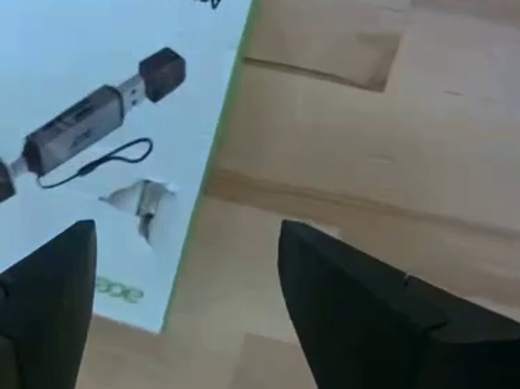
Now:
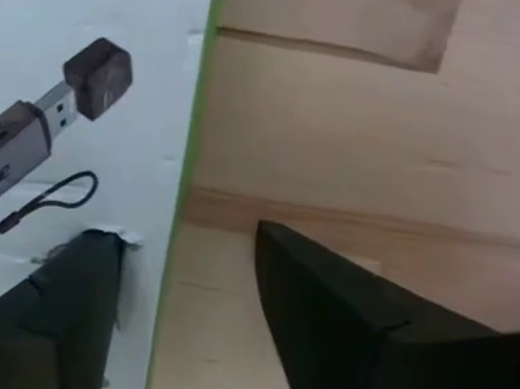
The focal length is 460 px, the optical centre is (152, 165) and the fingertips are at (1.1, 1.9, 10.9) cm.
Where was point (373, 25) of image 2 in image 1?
[339, 57]
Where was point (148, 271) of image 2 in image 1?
[181, 211]
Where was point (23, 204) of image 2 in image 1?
[98, 157]
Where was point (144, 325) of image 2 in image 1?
[173, 250]
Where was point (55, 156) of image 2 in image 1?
[125, 125]
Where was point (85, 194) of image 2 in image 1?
[142, 154]
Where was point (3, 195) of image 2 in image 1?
[85, 149]
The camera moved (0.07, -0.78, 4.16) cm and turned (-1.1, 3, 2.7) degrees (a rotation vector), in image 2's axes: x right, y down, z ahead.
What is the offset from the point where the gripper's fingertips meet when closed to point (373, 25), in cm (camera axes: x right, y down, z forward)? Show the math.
Same point in image 1: (339, 57)
Lens distortion: small
Without the rotation = (339, 57) rotated by (1.1, -3, -2.7) degrees = (307, 42)
Disparity in x = 307 - 373 = -66 px
Pixels from centre = 307 - 152 = 155 px
Depth = (focal length * move right - pixels from centre * move ahead) / disparity = (460 * 0.07 - 155 * 4.16) / (-66) = (32.2 - 644.8) / (-66) = -612.6 / (-66) = 9.3 cm
Right of the camera = (x - centre x) * depth / focal length = (373 - 152) * 9.3 / 460 = 4.5 cm
Down from the camera = (y - centre y) * depth / focal length = (25 - 165) * 9.3 / 460 = -2.8 cm
Offset = (right, down, depth) - fingertips = (4.5, -2.8, 9.3) - (1.1, 1.9, 10.9) = (3.4, -4.7, -1.6) cm
Is that point where the fingertips would close? no
